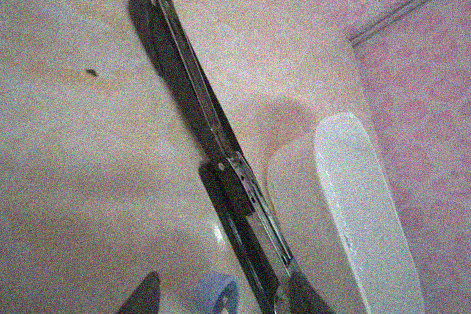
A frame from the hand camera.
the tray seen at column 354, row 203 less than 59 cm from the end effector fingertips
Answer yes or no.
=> Yes.
